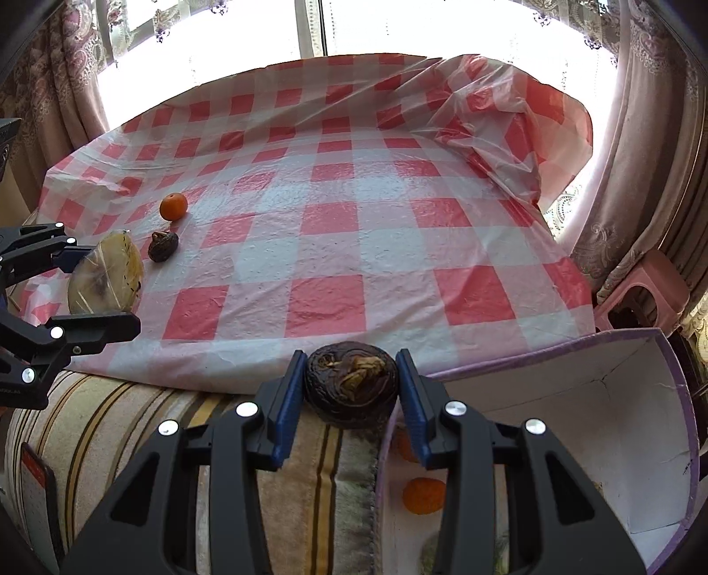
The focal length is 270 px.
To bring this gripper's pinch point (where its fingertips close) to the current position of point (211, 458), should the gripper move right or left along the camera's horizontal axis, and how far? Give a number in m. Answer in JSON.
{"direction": "left", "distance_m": 0.039}

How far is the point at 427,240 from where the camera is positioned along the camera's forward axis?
0.777 feet

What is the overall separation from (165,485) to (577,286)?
0.967 ft

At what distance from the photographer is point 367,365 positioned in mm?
103

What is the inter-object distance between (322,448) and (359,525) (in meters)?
0.056

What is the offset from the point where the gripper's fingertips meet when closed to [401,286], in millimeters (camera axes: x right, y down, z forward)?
(35, -40, 75)

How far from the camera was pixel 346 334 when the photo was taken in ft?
0.588

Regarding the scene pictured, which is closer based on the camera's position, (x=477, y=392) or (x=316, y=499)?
(x=316, y=499)

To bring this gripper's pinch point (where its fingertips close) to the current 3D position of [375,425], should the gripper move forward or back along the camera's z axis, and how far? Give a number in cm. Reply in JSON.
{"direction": "back", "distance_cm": 2.6}

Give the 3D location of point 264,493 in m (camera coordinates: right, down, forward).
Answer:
(-0.048, 0.110, 0.112)

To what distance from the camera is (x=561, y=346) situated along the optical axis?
15.2cm

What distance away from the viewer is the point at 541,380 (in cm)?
18.6

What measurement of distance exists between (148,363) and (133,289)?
9.9 cm

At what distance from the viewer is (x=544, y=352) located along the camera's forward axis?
0.152m

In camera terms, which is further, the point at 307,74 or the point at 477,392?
the point at 307,74

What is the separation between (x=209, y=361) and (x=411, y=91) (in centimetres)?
54.8

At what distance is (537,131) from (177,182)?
22.87 inches

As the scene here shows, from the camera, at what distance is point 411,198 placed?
11.20 inches

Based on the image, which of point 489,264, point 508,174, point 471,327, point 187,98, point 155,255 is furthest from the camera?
point 187,98

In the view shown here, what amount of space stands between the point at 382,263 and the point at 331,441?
0.141 metres

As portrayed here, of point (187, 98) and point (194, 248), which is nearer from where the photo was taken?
point (194, 248)

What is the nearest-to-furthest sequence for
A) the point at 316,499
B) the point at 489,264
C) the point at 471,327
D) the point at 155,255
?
the point at 316,499, the point at 471,327, the point at 489,264, the point at 155,255

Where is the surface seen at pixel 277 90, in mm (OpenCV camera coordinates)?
(-171, -455, 477)

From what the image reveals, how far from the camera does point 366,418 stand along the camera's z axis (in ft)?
0.325

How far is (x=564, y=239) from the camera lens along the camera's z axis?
2.846 ft

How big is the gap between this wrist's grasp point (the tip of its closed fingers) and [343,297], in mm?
80

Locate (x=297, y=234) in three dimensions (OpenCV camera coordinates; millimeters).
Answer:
(-54, -54, 255)
